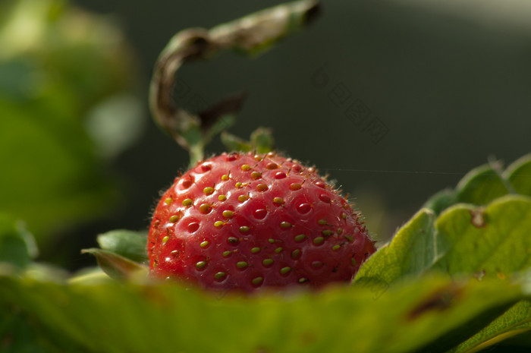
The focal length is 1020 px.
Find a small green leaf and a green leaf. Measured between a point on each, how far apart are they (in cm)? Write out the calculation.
Small green leaf: pixel (116, 264), depth ≈ 13.6 cm
Green leaf: pixel (404, 253), depth ≈ 12.3 cm
Difference in the image plane ≈ 3.7 cm
Depth difference = 13.6 - 12.3 = 1.3 cm
Straight-line distance = √(difference in the image plane² + depth difference²) = √(3.7² + 1.3²) = 3.9 cm
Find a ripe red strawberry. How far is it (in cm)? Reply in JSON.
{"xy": [255, 225], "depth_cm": 13.4}
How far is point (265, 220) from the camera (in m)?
0.135
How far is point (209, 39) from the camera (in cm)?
15.7
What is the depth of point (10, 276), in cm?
10.8
